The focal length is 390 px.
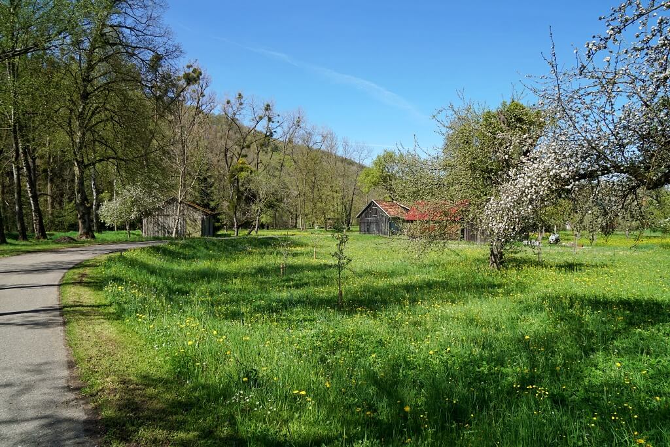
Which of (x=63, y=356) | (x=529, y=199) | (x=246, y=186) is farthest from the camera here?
(x=246, y=186)

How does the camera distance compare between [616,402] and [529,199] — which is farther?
[529,199]

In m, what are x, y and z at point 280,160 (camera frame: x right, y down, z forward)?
(-10.38, -11.87, 74.00)

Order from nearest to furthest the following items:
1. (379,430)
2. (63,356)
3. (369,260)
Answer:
(379,430) < (63,356) < (369,260)

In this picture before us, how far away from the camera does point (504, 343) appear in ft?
23.3

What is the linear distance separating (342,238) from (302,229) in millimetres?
57412

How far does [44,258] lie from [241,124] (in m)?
43.4

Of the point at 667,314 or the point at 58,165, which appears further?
the point at 58,165

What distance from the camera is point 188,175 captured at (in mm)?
44875

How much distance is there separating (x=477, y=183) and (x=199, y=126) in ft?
111

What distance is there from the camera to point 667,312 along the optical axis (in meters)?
8.55

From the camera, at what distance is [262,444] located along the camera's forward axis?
12.5 ft

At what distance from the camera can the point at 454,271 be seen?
16.2 meters

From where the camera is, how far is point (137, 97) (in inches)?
928

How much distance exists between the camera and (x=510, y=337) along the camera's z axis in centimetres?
739

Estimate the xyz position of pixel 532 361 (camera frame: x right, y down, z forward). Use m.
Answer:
(3.19, 2.22, 6.29)

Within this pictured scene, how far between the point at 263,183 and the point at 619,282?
45897 mm

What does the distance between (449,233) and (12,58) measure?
18307mm

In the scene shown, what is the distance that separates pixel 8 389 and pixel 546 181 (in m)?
8.30

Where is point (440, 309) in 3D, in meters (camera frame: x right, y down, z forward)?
(2.56, 2.09, 9.48)

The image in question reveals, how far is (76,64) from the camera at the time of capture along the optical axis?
2286cm

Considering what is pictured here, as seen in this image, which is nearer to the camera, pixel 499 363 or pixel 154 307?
pixel 499 363

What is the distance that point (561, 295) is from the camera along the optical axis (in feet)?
35.7
